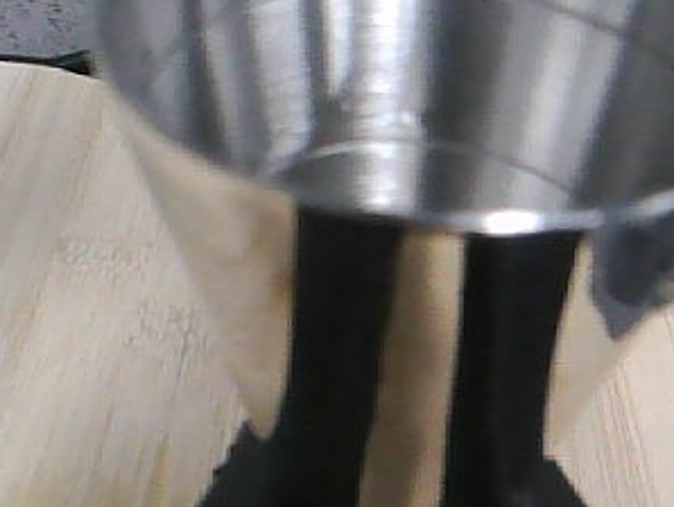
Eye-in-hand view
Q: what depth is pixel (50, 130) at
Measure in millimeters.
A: 278
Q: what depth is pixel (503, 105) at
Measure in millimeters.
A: 115
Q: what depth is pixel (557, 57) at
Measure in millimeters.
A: 109
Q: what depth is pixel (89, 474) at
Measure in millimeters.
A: 207
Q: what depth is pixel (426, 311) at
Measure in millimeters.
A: 71
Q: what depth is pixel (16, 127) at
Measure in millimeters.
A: 277
